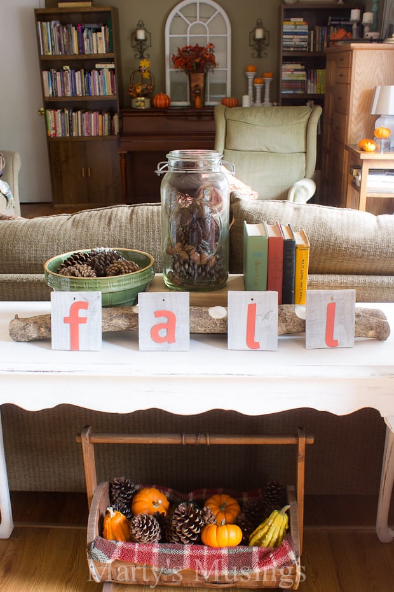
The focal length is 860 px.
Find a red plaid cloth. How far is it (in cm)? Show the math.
Position in the image: (196, 552)
Opposite edges: (91, 546), (293, 550)
Apparent span = √((293 - 91)² + (550 - 546)²) = 202 px
True span ≈ 50.6 cm
Distance from the camera = focal length × true span / apparent span = 860 × 50.6 / 202 = 215.4 cm
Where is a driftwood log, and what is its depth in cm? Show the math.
Position in the image: (203, 323)
Opposite edges: (12, 323), (387, 320)
Apparent span = √((387 - 12)² + (323 - 320)²) = 375 px
True span ≈ 89.1 cm
Distance from the camera = focal length × true span / apparent span = 860 × 89.1 / 375 = 204.3 cm
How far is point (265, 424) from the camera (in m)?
2.385
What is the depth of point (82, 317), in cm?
200.3
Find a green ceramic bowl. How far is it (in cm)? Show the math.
Position in the image: (105, 286)
Opposite edges: (45, 278), (152, 278)
Apparent span = 152 - 45 = 107 px
True span ≈ 26.3 cm
Distance from the camera = focal length × true span / apparent span = 860 × 26.3 / 107 = 211.4 cm
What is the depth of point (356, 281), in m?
2.440
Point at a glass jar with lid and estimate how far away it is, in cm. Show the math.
Position in the image: (194, 219)
Opposite edges: (194, 150), (196, 290)
Apparent span = √((196 - 194)² + (290 - 150)²) = 140 px
True span ≈ 35.2 cm
Distance from the camera = focal length × true span / apparent span = 860 × 35.2 / 140 = 216.2 cm
